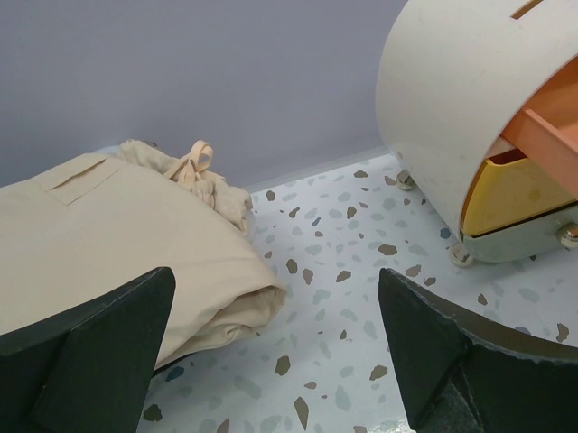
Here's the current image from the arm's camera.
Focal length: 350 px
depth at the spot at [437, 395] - 0.091 m.
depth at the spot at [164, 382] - 0.350 m.
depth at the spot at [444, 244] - 0.405 m.
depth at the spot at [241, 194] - 0.321 m.
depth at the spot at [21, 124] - 0.390 m.
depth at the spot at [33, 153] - 0.418 m.
